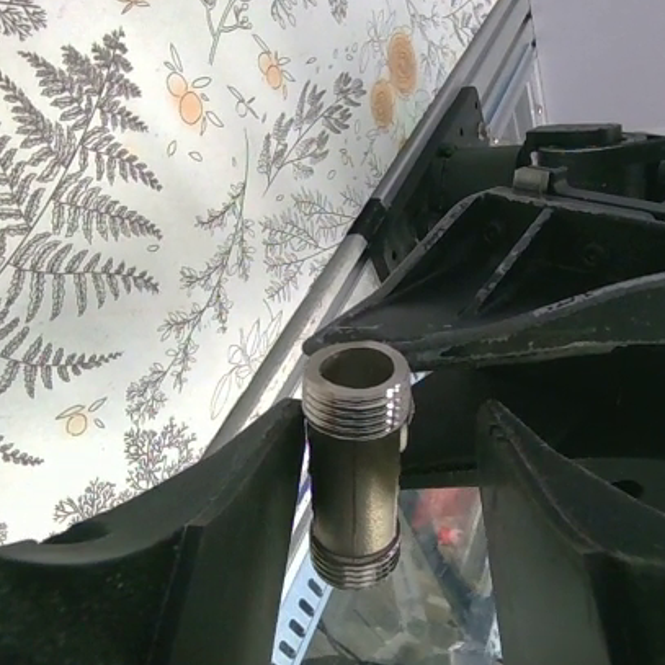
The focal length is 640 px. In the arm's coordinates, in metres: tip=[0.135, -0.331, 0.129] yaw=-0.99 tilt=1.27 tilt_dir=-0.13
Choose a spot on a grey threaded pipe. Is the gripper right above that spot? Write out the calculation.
Grey threaded pipe: pixel (357, 394)
Going straight down, the gripper lands at: (54, 377)
Offset right in the picture: about -0.034 m (measured in the arm's xy plane; from this camera angle, the point appears right of the landing spot)
Offset up in the picture: about 0.010 m (measured in the arm's xy plane; from this camera angle, the point appears below the landing spot)
Picture right, in the arm's axes = (cos(yaw), sin(yaw)) = (cos(-0.99), sin(-0.99)) = (0.549, -0.836)
Picture up, in the arm's axes = (-sin(yaw), cos(yaw)) = (0.836, 0.549)
Move = offset right * picture right + offset up * picture up = -0.034 * (0.549, -0.836) + 0.010 * (0.836, 0.549) = (-0.010, 0.034) m
New position = tip + move = (0.135, -0.331) + (-0.010, 0.034) = (0.125, -0.297) m
Distance to move = sqrt((-0.010)^2 + 0.034^2) = 0.035 m
Lined up (within 0.02 m)? 0.035 >= 0.02, so no
